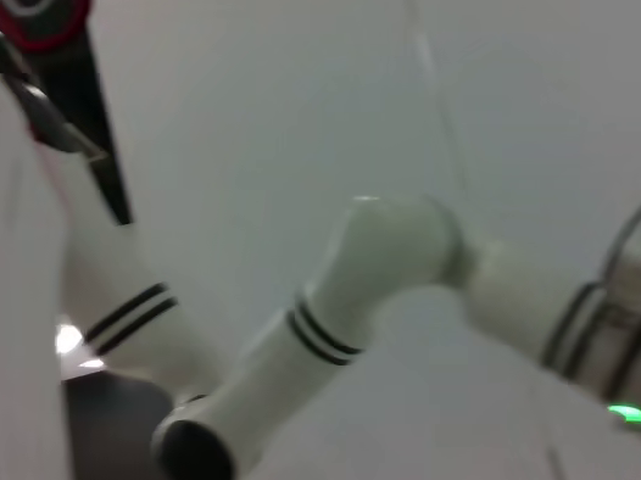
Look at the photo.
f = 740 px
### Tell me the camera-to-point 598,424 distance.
85.8 cm

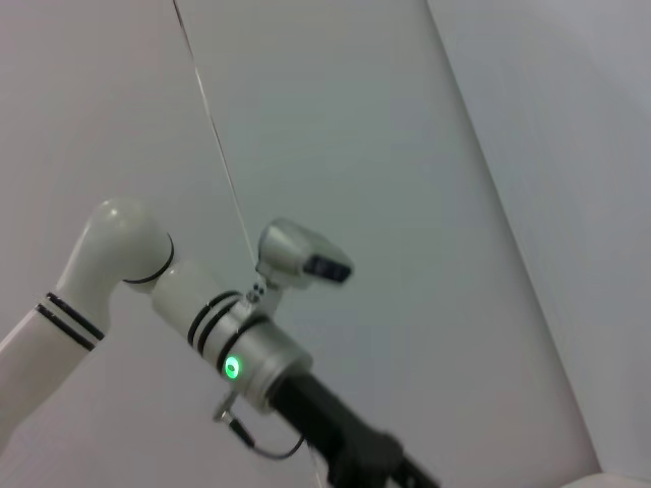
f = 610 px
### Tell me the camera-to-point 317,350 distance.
90.2 cm

